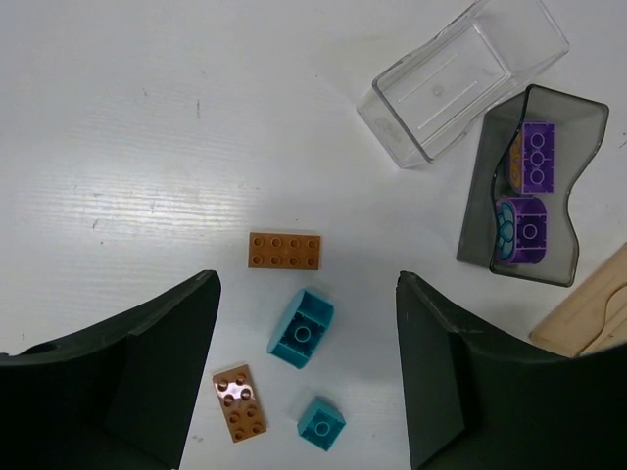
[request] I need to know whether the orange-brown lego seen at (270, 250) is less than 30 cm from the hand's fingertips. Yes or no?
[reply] yes
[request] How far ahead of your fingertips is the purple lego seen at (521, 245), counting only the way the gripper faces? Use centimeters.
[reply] 13.2 cm
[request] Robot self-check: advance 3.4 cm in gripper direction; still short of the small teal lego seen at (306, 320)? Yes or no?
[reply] yes
